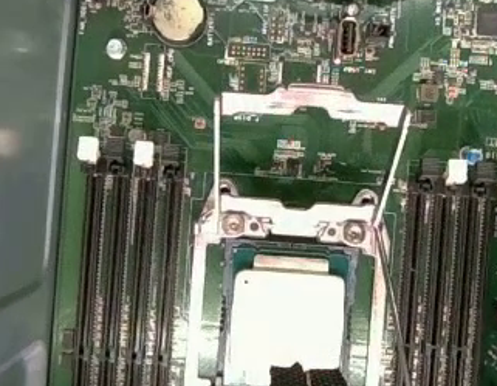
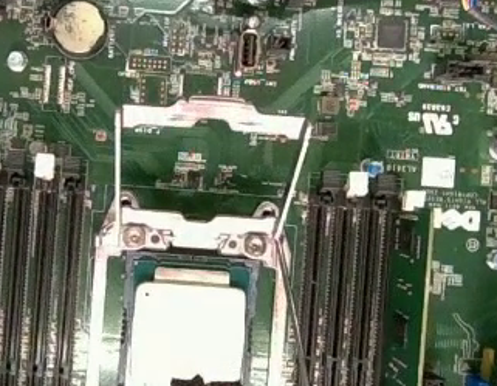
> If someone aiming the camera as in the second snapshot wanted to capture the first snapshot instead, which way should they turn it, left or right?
Left.
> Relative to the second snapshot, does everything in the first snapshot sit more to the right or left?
Right.
